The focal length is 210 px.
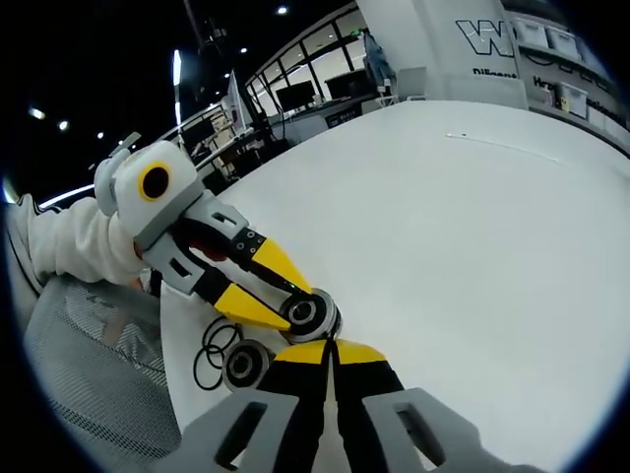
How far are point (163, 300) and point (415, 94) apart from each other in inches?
94.88

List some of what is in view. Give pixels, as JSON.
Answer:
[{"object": "grey mesh chair", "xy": [88, 384]}]

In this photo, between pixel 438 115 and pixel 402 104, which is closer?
pixel 438 115

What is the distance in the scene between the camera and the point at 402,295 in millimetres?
135

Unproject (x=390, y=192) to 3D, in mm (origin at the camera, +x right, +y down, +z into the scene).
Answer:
(78, -59, 235)

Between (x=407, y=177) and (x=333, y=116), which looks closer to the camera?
(x=407, y=177)

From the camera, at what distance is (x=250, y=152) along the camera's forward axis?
2.943m

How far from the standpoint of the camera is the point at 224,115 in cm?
345.6

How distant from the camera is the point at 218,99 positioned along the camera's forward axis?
3468 mm

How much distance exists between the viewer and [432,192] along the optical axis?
0.208m

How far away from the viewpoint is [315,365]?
0.075 metres

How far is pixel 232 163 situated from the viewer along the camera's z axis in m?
3.003

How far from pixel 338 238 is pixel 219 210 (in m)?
0.114

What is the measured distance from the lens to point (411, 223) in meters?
0.184

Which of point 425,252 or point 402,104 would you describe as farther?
point 402,104

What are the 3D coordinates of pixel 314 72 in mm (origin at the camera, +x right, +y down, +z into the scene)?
(-195, -3212, 2984)

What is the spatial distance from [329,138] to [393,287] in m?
0.536

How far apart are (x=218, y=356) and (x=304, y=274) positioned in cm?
11.0
